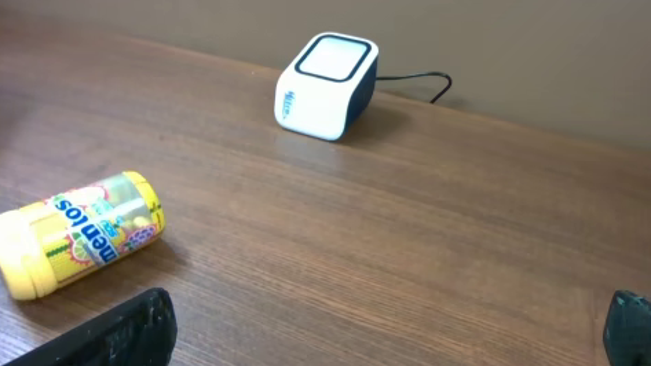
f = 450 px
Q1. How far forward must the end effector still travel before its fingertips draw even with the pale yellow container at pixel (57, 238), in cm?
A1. 15.2 cm

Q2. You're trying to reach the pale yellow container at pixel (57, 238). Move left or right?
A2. Left

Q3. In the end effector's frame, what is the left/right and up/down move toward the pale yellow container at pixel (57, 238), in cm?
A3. Left by 20.7 cm, then down by 9.4 cm

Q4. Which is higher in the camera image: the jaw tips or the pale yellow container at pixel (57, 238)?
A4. The pale yellow container at pixel (57, 238)

